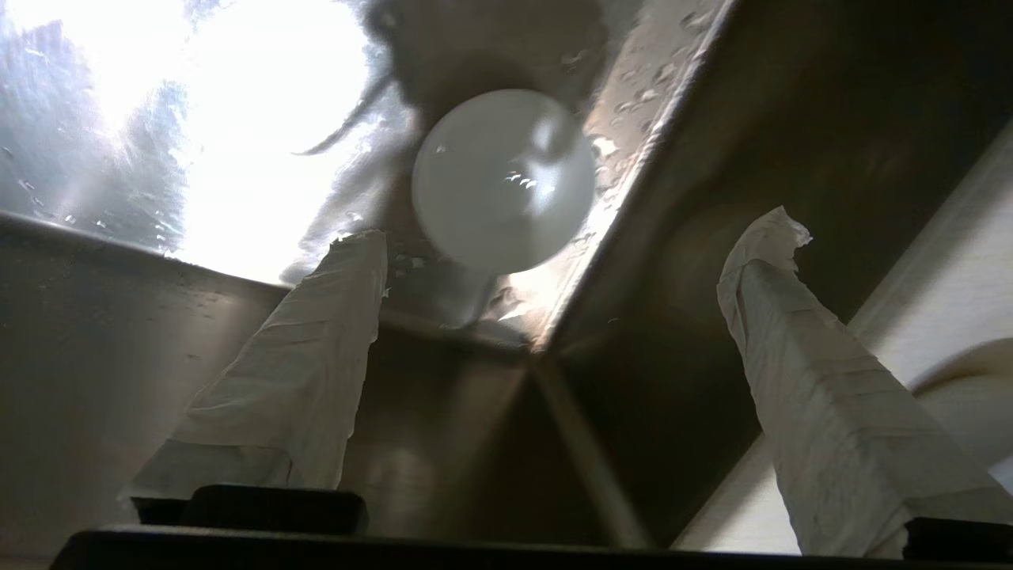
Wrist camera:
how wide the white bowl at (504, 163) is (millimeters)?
around 134 mm

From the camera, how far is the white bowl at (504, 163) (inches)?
around 14.3 in

